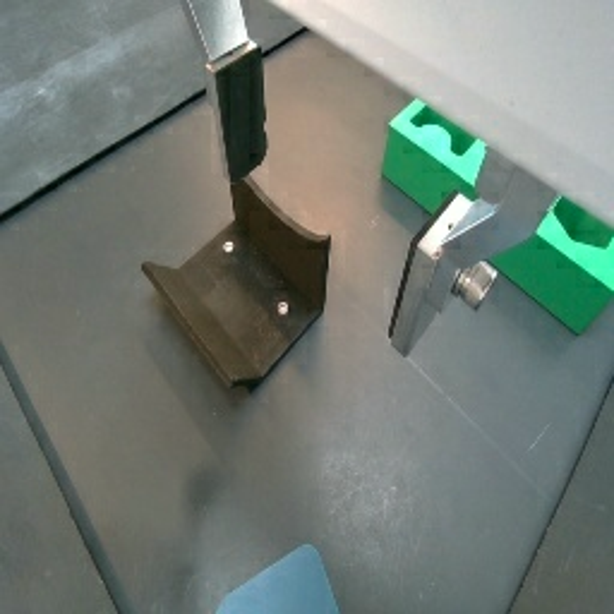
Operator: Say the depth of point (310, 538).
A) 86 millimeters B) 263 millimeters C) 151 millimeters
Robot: B)
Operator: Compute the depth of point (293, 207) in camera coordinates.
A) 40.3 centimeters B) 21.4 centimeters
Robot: A)
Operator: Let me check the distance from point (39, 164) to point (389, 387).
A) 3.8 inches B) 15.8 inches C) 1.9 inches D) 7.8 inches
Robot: B)
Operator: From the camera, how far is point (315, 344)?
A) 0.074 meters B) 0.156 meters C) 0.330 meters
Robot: C)
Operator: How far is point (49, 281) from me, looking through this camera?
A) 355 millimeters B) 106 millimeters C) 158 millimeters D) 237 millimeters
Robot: A)
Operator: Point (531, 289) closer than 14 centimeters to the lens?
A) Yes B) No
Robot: B)
